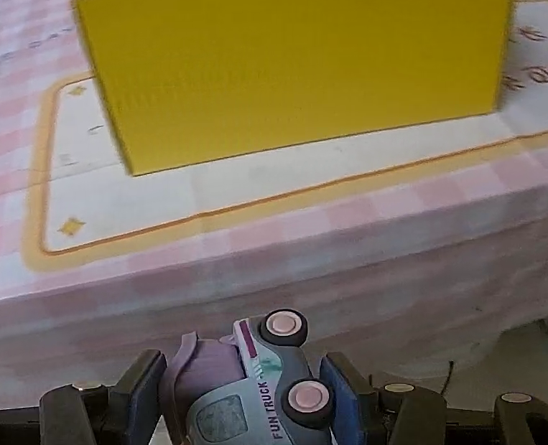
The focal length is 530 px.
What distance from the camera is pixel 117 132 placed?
294 millimetres

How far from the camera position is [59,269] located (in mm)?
274

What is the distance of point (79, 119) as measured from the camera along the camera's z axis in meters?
0.37

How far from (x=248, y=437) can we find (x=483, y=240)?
236mm

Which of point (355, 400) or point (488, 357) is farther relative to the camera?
point (488, 357)

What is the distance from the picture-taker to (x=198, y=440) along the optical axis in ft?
0.39

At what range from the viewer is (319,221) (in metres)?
0.28

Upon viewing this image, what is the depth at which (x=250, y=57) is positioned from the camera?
27.6cm

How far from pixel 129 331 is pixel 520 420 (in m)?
0.24

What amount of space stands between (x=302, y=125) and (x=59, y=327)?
0.18m

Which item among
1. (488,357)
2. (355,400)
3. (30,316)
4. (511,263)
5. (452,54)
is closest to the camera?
(355,400)

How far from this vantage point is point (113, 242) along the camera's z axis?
0.932ft

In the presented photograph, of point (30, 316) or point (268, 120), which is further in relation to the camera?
point (268, 120)

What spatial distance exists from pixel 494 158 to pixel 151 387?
26.0cm

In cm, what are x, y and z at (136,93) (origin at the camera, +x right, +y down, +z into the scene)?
(-7.4, -7.0, 27.9)

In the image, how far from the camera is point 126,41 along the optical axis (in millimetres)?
255

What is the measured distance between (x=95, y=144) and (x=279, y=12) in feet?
0.53

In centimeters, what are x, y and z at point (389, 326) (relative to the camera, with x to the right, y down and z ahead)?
(7.5, 6.7, 33.9)

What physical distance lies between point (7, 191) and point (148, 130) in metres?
0.11

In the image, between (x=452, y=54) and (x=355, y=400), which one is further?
(x=452, y=54)

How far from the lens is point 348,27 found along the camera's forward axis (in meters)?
0.27

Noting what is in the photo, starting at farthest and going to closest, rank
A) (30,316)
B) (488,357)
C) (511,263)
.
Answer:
(488,357) → (511,263) → (30,316)

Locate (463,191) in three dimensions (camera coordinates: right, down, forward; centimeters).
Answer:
(10.7, -1.8, 29.0)
